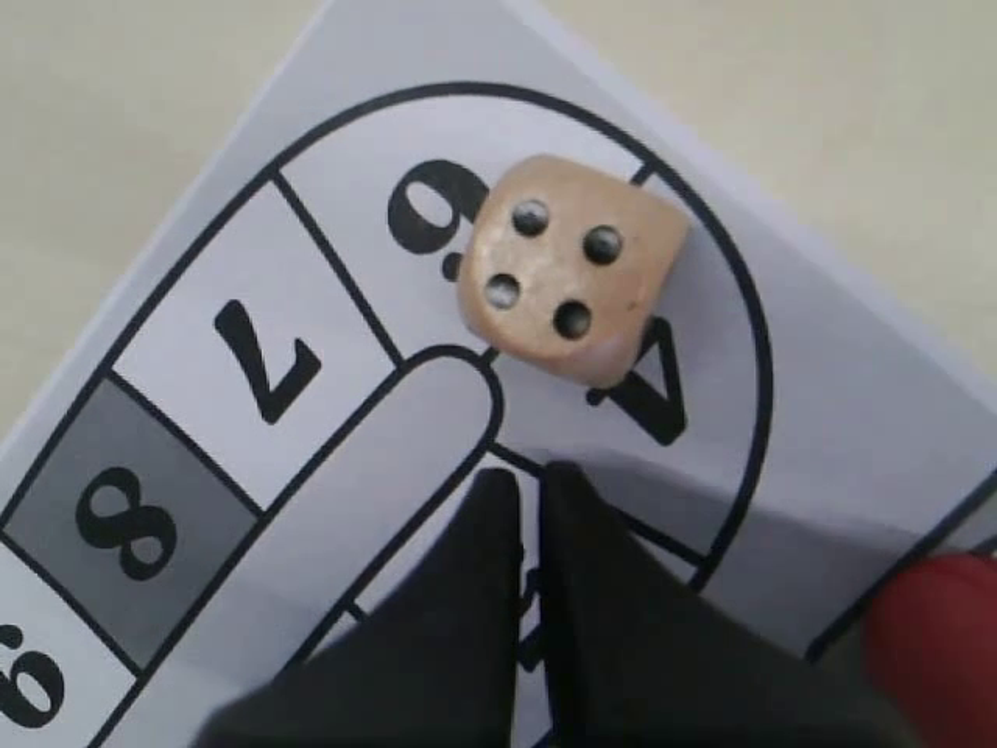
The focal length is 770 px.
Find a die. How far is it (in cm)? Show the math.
Pixel: (572, 250)
Edge pixels: (527, 360), (602, 173)
Size in the image = √((602 - 527)² + (360 - 173)²) = 201 px
Physical size ≈ 2.9 cm
Depth = focal length · physical size / size in the image = 770 · 2.9 / 201 = 11.1 cm
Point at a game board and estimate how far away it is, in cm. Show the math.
Pixel: (278, 409)
Edge pixels: (56, 374), (963, 374)
Size in the image = 963 - 56 = 907 px
Physical size ≈ 17.3 cm
Depth = focal length · physical size / size in the image = 770 · 17.3 / 907 = 14.7 cm
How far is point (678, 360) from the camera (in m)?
0.137
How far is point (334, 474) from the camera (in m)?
0.152
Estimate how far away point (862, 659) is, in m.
0.132
